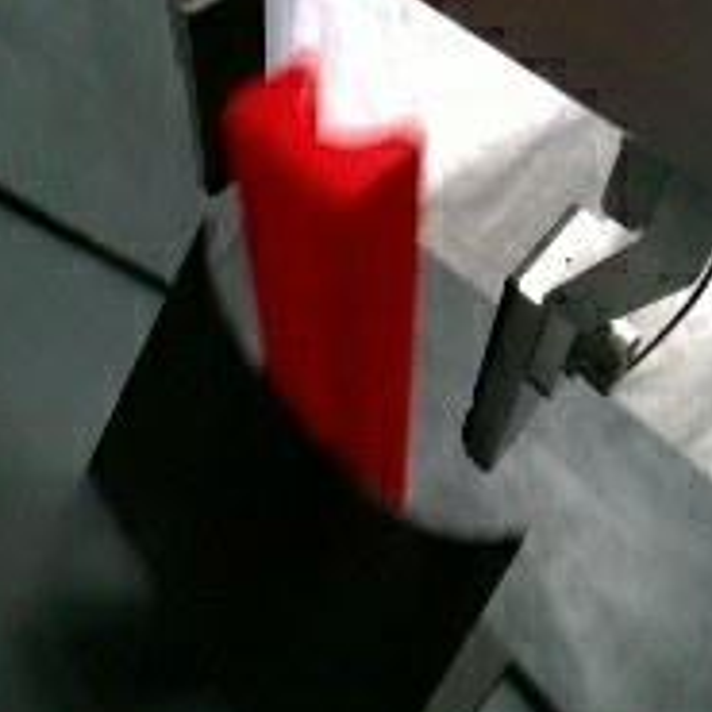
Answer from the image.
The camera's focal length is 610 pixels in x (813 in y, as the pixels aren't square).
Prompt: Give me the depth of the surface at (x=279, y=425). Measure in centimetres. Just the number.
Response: 16.2

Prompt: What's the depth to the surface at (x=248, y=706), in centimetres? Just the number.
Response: 15.2

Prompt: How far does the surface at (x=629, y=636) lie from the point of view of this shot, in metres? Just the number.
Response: 0.355

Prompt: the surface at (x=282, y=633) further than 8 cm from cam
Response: yes

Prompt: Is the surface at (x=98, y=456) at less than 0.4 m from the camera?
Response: yes

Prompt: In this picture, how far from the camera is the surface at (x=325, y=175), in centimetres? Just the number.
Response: 11.4

